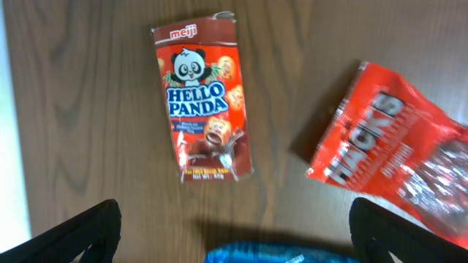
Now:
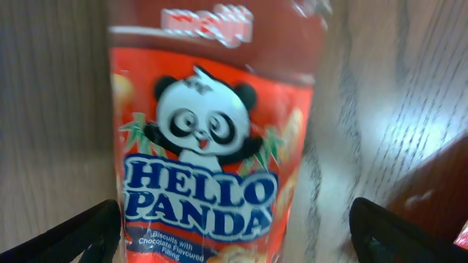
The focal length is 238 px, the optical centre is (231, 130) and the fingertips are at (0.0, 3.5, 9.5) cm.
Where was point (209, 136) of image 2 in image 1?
[192, 72]
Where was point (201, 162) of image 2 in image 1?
[192, 83]
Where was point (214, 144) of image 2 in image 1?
[195, 74]
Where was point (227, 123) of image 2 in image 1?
[197, 64]
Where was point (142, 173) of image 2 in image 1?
[173, 95]
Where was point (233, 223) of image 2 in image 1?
[209, 106]
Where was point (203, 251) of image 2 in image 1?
[202, 124]
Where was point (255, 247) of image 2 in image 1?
[221, 117]
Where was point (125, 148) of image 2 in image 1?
[165, 85]
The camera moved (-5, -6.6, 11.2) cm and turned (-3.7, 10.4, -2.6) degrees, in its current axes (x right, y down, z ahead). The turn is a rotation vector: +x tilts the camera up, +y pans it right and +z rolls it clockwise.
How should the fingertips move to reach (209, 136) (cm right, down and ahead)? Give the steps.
Match in image 1: (192, 72)
Lens distortion: small
With the camera's turn undone = (192, 72) rotated by (3.7, -10.4, 2.6) degrees = (148, 49)
Parallax in y = 49 − 136 = -87 px
Pixels from centre = 49 − 130 = -81 px
Depth = (focal length × move down − pixels from centre × move ahead) / parallax = (238 × (-6.6) − (-81) × 11.2) / (-87) = (-1570.8 − (-907.2)) / (-87) = -663.6 / (-87) = 7.6 cm
Right of the camera = (x − centre x) × depth / focal length = (209 − 231) × 7.6 / 238 = -0.7 cm
Down from the camera = (y − centre y) × depth / focal length = (136 − 130) × 7.6 / 238 = 0.2 cm
Offset = (right, down, depth) − fingertips = (-0.7, 0.2, 7.6) − (0.0, 3.5, 9.5) = (-0.7, -3.3, -1.9) cm
Between the fingers? no
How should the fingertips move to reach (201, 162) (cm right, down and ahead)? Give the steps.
Match in image 1: (192, 83)
Lens distortion: small
With the camera's turn undone = (192, 83) rotated by (3.7, -10.4, 2.6) degrees = (147, 61)
Parallax in y = 61 − 162 = -101 px
Pixels from centre = 61 − 130 = -69 px
Depth = (focal length × move down − pixels from centre × move ahead) / parallax = (238 × (-6.6) − (-69) × 11.2) / (-101) = (-1570.8 − (-772.8)) / (-101) = -798 / (-101) = 7.9 cm
Right of the camera = (x − centre x) × depth / focal length = (201 − 231) × 7.9 / 238 = -1.0 cm
Down from the camera = (y − centre y) × depth / focal length = (162 − 130) × 7.9 / 238 = 1.1 cm
Offset = (right, down, depth) − fingertips = (-1.0, 1.1, 7.9) − (0.0, 3.5, 9.5) = (-1.0, -2.4, -1.6) cm
Between the fingers? no
